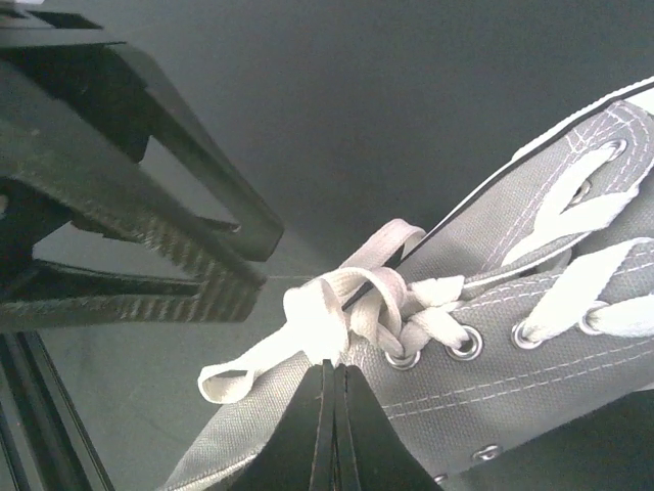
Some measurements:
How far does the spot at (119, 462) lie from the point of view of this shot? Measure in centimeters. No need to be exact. 21 cm
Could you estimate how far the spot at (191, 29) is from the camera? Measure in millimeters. 299 mm
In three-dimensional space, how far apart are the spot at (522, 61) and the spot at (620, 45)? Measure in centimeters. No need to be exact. 4 cm
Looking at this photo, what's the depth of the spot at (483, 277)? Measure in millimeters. 109 mm
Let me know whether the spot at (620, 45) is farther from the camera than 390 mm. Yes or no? no
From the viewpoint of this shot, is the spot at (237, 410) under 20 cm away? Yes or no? yes
